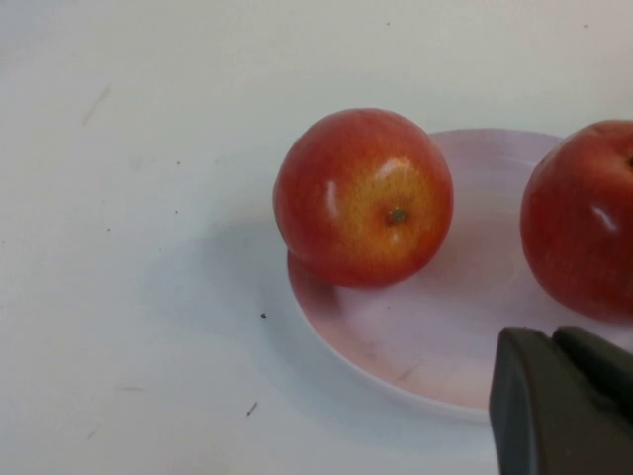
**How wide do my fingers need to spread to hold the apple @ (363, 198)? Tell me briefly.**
roughly 7.2 cm

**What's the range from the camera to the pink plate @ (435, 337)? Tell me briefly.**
26.7 cm, roughly.

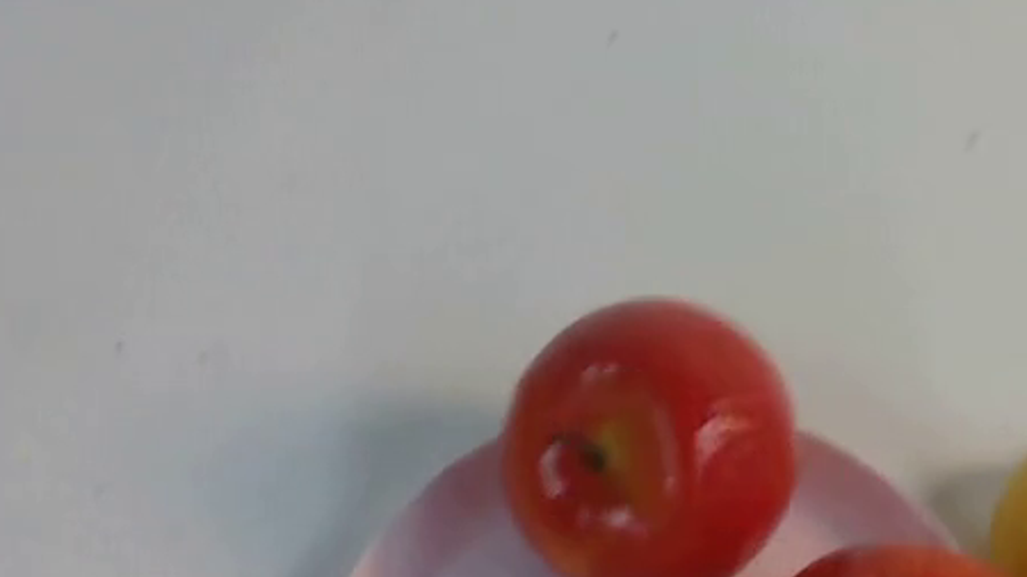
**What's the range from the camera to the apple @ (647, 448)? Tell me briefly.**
32.5 cm, roughly.

